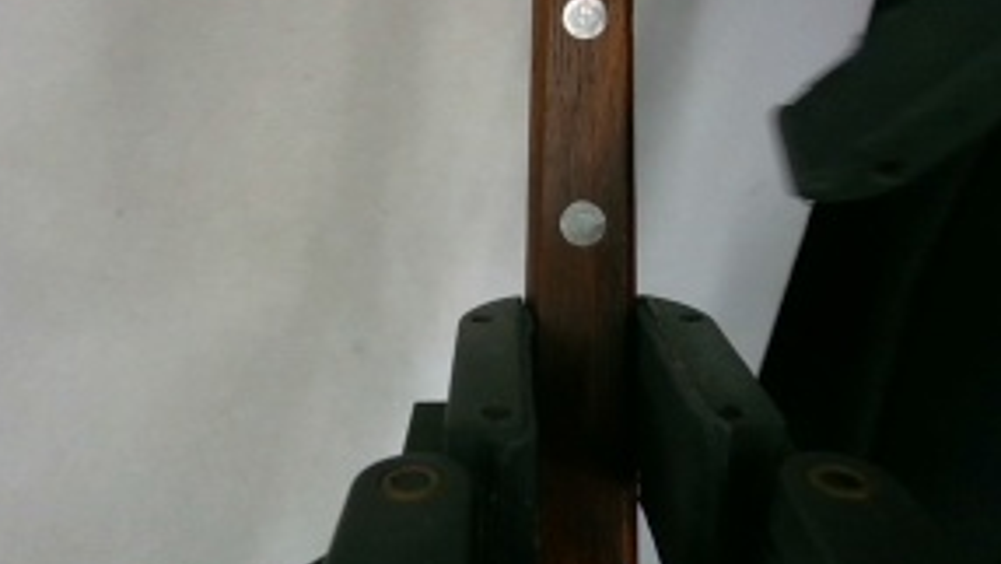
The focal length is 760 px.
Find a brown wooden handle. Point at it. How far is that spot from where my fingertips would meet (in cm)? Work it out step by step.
Where the fingertips would meet: at (582, 359), depth ≈ 11.4 cm
Brown wooden handle: at (582, 253), depth ≈ 8.8 cm
Forward = object depth − fingertip depth = 8.8 − 11.4 = -2.6 cm
Right of the fingertips ≈ -0.2 cm
Down from the fingertips ≈ -1.4 cm
Straight-line distance = √(forward² + right² + down²) = √((-2.6)² + (-0.2)² + (-1.4)²) = 3.0 cm
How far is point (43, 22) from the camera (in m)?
0.154
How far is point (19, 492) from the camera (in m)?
0.156
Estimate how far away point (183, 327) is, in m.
0.160
